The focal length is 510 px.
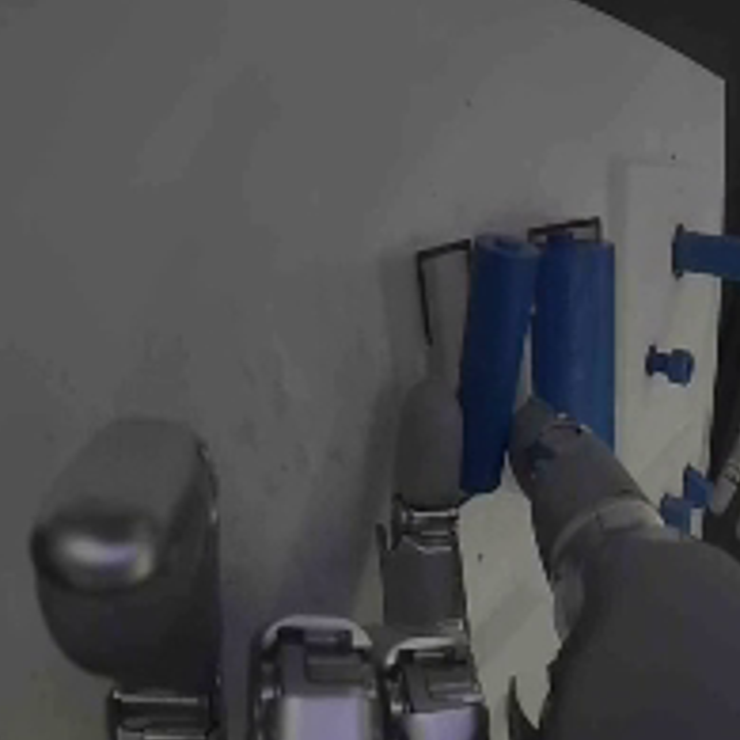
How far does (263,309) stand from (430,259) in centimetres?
4.2

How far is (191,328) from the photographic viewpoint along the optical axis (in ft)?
0.351

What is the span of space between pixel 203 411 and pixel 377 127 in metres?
0.069

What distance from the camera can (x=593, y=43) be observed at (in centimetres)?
18.4

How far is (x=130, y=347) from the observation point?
0.100 m

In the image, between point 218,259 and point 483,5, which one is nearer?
point 218,259

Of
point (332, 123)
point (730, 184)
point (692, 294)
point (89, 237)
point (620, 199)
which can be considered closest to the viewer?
point (89, 237)

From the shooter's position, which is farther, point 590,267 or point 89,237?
point 590,267

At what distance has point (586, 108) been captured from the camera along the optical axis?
0.183 m

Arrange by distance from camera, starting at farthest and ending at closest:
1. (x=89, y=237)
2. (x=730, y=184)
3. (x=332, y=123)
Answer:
1. (x=730, y=184)
2. (x=332, y=123)
3. (x=89, y=237)

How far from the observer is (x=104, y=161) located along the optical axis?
0.095 metres

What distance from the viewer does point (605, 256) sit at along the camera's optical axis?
141 millimetres

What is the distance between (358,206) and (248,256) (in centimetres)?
3.0

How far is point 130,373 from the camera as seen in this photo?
0.328 feet

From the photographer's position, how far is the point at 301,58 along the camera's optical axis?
0.118 metres

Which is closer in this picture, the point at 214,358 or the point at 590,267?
the point at 214,358

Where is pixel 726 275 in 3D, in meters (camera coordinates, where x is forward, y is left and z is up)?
(0.201, -0.158, 0.045)

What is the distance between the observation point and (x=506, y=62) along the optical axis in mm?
156

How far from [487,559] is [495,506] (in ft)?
0.050

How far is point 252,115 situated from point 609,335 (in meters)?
0.108

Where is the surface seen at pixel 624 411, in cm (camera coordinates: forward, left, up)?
(20.8, -11.1, -1.1)

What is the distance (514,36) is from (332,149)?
77 millimetres

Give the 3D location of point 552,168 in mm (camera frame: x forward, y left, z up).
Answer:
(173, -60, 59)
